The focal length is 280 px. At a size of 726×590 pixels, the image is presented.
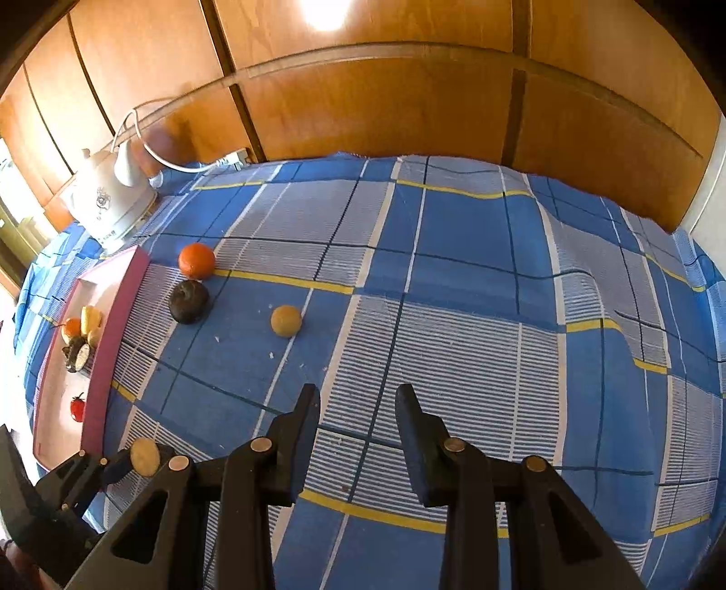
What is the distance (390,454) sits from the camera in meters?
0.159

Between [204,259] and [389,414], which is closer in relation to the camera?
[389,414]

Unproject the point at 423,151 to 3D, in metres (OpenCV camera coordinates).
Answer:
(0.093, -0.232, 0.336)

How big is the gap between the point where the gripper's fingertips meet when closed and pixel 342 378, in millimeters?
63

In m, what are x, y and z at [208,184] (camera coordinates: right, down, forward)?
(-0.248, -0.221, 0.378)

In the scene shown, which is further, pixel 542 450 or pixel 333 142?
pixel 333 142

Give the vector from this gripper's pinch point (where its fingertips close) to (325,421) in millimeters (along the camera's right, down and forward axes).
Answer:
(-22, 33, 47)

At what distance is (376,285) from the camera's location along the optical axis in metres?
0.227

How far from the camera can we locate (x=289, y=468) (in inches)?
2.70

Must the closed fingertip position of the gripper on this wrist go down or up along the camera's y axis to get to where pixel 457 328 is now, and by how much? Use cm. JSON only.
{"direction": "up", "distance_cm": 2.8}

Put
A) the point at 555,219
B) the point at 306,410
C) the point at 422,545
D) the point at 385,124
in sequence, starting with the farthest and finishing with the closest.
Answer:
the point at 385,124 → the point at 555,219 → the point at 422,545 → the point at 306,410

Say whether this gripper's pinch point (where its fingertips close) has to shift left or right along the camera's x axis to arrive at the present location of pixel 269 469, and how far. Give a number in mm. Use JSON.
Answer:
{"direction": "left", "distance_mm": 26}

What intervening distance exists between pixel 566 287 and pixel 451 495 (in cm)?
20.6

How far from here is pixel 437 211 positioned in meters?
0.264

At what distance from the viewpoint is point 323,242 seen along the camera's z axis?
262mm

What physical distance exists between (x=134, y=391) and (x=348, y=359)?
0.214 m

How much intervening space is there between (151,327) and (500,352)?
0.329 metres

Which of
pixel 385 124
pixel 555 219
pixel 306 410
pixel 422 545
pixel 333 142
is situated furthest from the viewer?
pixel 333 142

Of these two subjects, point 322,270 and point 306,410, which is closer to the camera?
point 306,410

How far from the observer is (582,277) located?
0.175 meters

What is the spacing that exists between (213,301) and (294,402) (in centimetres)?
13.4

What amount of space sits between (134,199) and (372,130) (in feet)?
1.319

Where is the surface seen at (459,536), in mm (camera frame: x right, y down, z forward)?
(23, 50, 46)

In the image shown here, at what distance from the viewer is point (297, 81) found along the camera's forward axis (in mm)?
273

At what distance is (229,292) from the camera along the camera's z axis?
9.73 inches

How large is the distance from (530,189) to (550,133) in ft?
0.322

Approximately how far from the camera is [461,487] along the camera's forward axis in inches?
2.42
